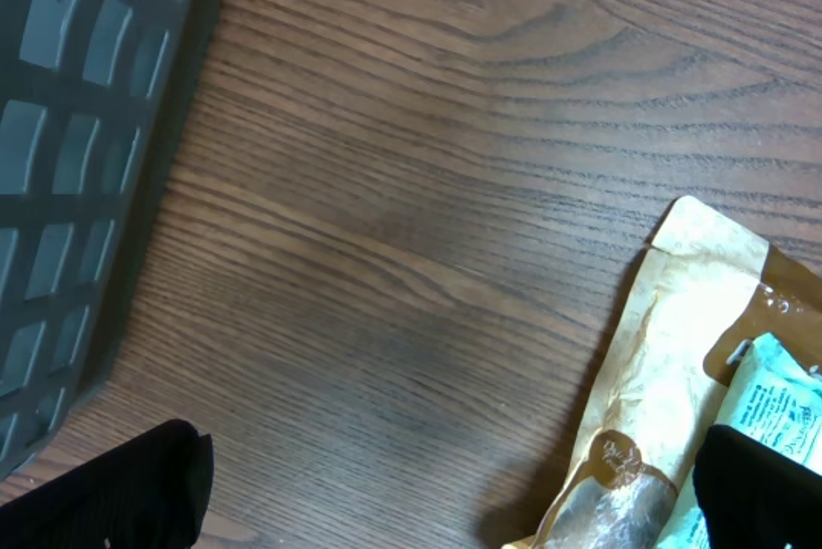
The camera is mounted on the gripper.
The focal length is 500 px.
> Please say whether the tan snack bag at (721, 291) lies to the right of the robot's hand.
1: No
2: Yes
2
> Tell me the along-axis distance from the gripper's tips to the tan snack bag at (721, 291).
1: 82 centimeters
2: 21 centimeters
3: 42 centimeters
4: 11 centimeters
4
> Is the grey basket at (66, 64) at a distance of less than 30 centimeters from the tips of the gripper fingers?
1: No
2: Yes
2
